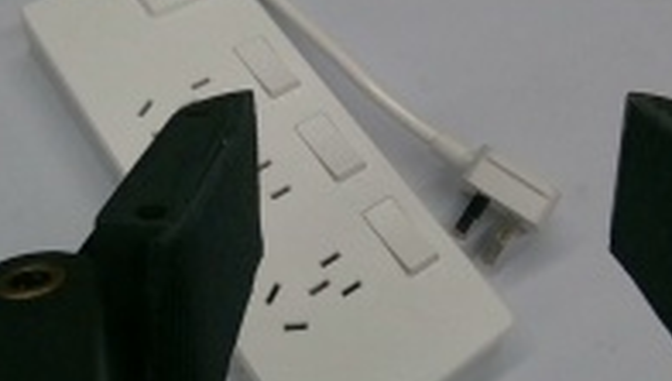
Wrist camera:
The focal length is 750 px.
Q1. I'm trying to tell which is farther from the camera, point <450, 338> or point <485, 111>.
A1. point <485, 111>

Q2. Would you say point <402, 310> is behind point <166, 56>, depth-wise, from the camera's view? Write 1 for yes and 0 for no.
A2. 0

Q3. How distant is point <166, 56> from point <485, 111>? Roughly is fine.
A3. 5 inches

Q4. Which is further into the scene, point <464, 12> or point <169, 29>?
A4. point <464, 12>

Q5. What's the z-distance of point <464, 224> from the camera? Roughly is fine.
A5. 11 inches

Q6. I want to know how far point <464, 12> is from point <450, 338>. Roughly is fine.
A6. 7 inches

